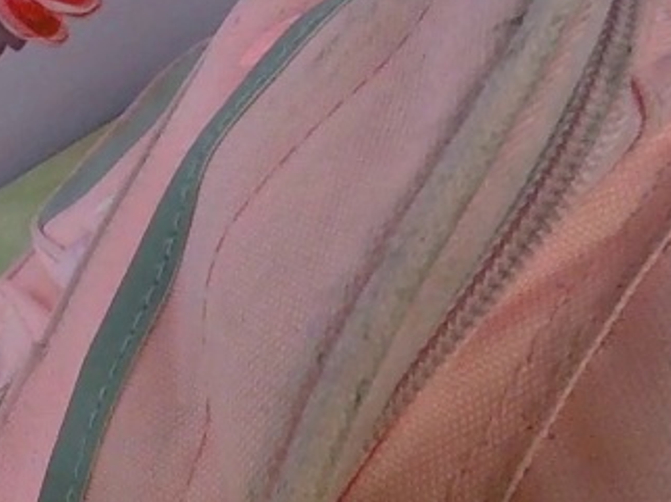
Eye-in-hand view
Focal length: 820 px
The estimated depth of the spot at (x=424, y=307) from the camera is 0.08 m.
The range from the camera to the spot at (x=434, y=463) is 0.09 m.
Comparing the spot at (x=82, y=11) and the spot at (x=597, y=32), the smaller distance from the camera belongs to the spot at (x=597, y=32).
